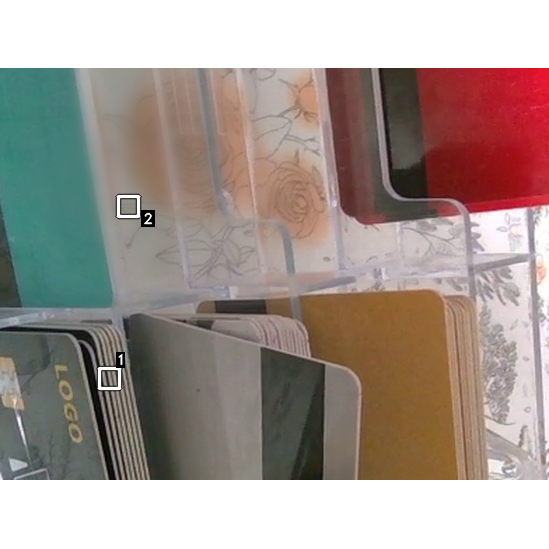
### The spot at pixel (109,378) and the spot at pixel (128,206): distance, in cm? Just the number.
7.2

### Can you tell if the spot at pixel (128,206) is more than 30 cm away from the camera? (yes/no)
no

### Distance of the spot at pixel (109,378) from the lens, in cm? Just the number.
10.0

